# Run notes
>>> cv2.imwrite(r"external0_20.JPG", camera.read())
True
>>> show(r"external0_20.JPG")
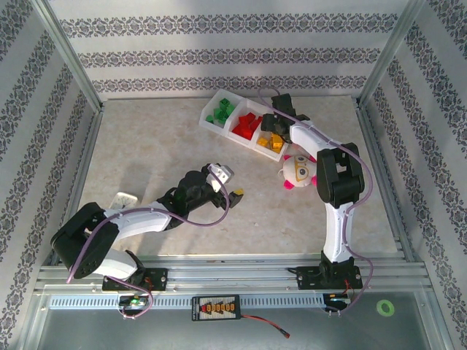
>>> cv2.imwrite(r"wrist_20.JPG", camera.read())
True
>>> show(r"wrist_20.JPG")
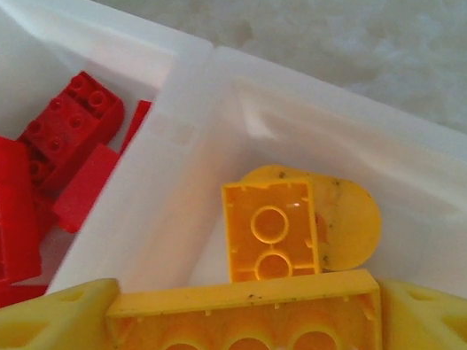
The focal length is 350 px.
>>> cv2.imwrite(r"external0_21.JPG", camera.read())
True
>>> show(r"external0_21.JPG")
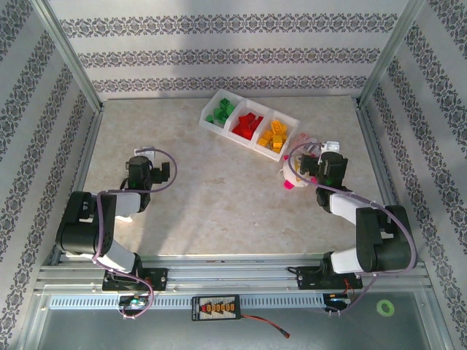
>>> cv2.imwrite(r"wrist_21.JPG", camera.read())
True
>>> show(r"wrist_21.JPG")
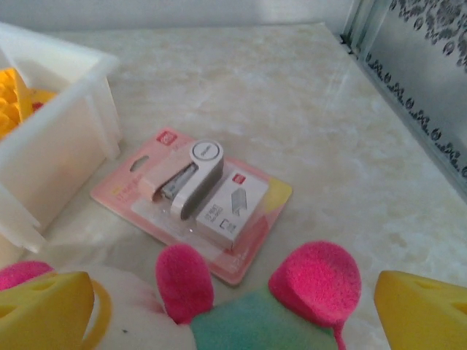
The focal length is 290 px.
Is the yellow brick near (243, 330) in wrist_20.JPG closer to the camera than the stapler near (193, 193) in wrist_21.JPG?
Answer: yes
